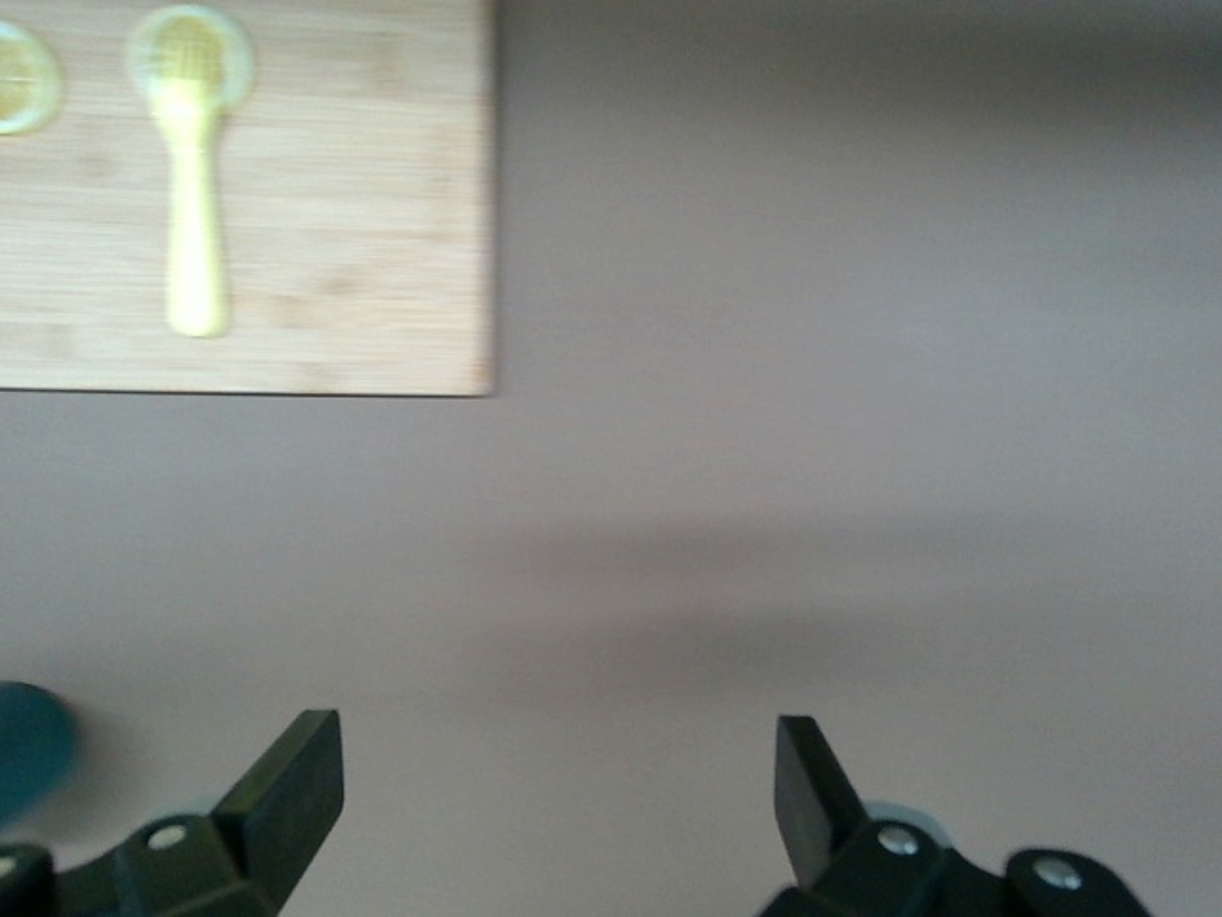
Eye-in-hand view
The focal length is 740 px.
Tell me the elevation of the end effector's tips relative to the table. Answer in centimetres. The tips are 30.7 cm up.
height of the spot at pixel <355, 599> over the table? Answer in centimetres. It's 0.0 cm up.
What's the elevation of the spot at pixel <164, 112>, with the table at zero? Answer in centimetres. It's 1.7 cm up.
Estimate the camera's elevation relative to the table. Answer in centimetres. The camera is at 46.7 cm.
